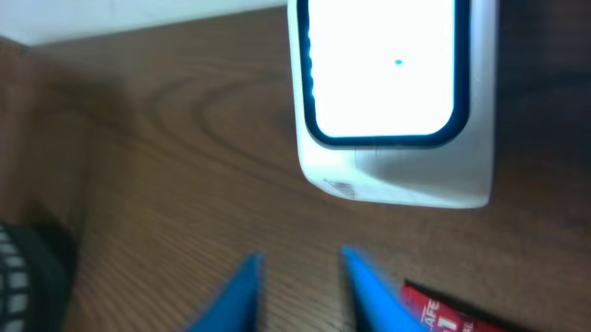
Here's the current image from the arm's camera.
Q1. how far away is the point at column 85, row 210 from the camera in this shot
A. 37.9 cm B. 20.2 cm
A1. A.

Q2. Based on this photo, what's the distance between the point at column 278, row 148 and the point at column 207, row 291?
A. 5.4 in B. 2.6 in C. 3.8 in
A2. A.

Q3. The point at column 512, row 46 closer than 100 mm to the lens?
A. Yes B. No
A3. B.

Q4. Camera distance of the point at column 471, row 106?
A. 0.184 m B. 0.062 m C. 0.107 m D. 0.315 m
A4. C.

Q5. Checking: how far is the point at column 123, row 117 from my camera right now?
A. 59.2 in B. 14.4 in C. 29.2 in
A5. B.

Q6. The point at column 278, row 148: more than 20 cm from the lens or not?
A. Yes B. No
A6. A.

